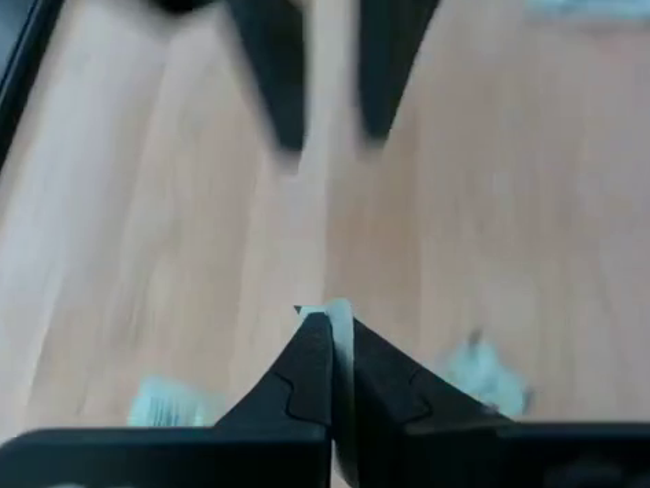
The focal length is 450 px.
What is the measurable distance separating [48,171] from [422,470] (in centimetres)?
37.6

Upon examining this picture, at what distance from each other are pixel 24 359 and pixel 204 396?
5.61 inches

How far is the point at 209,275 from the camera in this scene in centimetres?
25.0

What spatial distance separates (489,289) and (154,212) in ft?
0.67

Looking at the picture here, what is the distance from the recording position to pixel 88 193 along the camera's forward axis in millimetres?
310

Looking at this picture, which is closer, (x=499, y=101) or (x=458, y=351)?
(x=458, y=351)

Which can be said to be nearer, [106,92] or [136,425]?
[136,425]

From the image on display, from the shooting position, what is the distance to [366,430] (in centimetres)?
7.6

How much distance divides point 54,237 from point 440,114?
0.27m

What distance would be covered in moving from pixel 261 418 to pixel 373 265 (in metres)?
0.17

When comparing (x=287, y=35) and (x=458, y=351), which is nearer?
(x=287, y=35)

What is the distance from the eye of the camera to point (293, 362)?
0.08 metres

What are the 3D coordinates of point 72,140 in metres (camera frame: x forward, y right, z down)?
(0.341, -0.204, -0.083)

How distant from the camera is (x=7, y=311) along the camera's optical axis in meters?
0.29

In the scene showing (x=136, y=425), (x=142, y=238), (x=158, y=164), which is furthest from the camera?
(x=158, y=164)

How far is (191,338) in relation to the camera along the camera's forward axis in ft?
0.78

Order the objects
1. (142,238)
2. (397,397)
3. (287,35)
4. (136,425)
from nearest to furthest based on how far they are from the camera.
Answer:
(397,397) < (287,35) < (136,425) < (142,238)

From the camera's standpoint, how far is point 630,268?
18.7 cm

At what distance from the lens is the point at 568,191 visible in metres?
0.21

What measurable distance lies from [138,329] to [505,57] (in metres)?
0.25

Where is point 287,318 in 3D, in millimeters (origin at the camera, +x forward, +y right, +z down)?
(225, -19, 38)

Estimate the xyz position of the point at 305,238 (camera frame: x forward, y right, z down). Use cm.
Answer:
(23.9, -1.1, -0.3)

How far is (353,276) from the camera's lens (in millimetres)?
222
